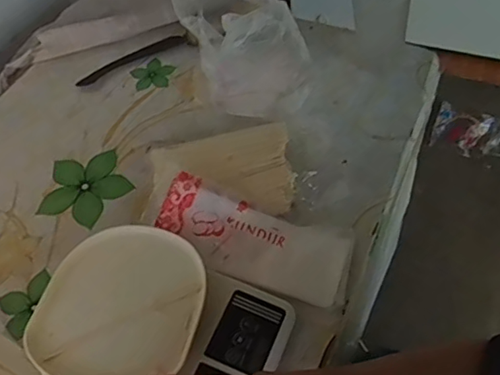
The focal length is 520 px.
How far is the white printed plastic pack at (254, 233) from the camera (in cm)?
55.1
